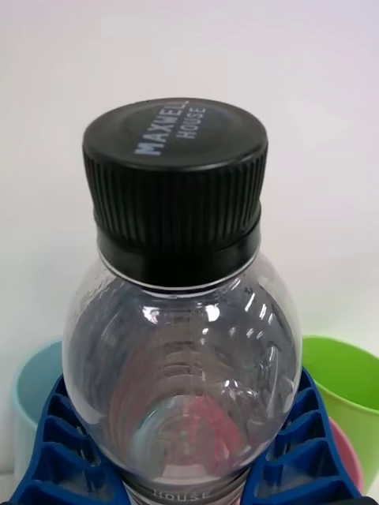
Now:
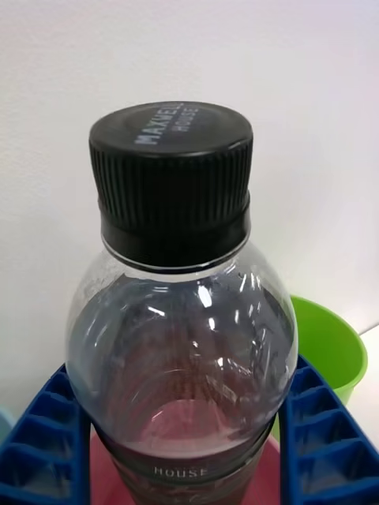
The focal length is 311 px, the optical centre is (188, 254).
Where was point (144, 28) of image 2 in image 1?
[295, 152]
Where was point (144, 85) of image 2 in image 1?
[287, 181]
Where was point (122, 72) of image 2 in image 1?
[277, 173]
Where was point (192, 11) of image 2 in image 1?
[324, 145]
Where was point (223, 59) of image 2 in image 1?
[338, 172]
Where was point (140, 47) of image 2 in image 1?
[290, 161]
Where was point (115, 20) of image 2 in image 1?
[281, 147]
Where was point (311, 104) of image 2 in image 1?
out of view
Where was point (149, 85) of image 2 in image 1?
[290, 181]
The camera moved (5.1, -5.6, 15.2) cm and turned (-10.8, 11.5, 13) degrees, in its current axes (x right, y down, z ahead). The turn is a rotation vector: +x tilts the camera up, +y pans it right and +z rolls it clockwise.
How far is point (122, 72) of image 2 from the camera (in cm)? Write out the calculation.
Match in image 1: (277, 173)
Lens distortion: small
Without the rotation = (277, 173) rotated by (10.8, -11.5, -13) degrees = (189, 98)
Parallax in x = 189 - 122 = 67 px
Pixels from centre = 189 - 188 = 1 px
Depth = (focal length * move right - pixels from centre * move ahead) / parallax = (311 * 5.1 - 1 * 15.2) / 67 = (1586.1 - 15.2) / 67 = 1570.9 / 67 = 23.4 cm
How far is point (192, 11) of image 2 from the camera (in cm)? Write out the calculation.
Match in image 1: (324, 145)
Lens distortion: small
Without the rotation = (324, 145) rotated by (10.8, -11.5, -13) degrees = (229, 60)
Parallax in y = 60 - 11 = 49 px
Pixels from centre = 60 - 254 = -194 px
Depth = (focal length * move down - pixels from centre * move ahead) / parallax = (311 * (-5.6) - (-194) * 15.2) / 49 = (-1741.6 - (-2948.8)) / 49 = 1207.2 / 49 = 24.6 cm
